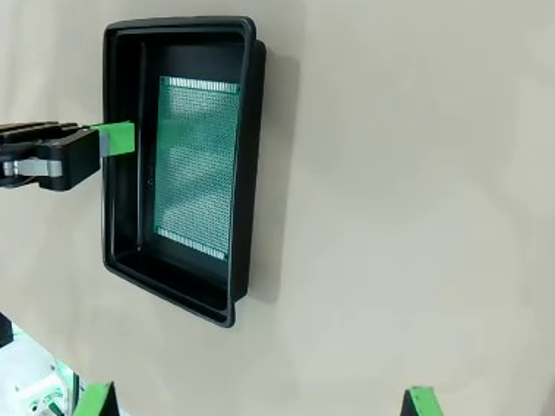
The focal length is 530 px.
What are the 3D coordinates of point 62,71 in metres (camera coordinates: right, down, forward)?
(-0.201, -0.133, 0.458)

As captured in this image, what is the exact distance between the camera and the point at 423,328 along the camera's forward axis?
0.917 ft

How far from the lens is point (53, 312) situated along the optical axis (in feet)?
1.79

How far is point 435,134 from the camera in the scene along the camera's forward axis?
0.851 feet

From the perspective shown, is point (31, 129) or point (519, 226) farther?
point (31, 129)

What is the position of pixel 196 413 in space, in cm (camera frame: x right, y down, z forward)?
(-6.8, 17.4, 41.8)

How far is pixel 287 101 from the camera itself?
1.024 feet

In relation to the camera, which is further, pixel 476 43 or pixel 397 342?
pixel 397 342

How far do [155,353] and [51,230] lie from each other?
18.3 cm

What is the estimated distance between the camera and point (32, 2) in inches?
18.80

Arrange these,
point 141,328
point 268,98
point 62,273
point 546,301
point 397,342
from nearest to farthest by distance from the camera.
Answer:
1. point 546,301
2. point 397,342
3. point 268,98
4. point 141,328
5. point 62,273

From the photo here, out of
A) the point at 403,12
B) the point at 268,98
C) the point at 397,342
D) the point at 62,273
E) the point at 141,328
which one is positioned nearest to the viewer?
the point at 403,12

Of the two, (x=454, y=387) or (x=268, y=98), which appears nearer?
(x=454, y=387)

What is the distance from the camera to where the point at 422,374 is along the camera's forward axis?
0.28 meters

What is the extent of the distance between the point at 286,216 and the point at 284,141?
0.05m

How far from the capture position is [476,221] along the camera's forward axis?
0.829 ft

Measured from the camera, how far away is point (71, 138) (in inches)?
11.55

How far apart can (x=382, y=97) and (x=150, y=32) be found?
6.58 inches

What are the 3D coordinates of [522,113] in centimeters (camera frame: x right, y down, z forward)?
(11.6, -4.7, 23.0)

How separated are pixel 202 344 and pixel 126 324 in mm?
102

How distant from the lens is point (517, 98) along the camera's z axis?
230mm

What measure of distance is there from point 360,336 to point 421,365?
41 millimetres

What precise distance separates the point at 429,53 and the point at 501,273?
0.12 meters
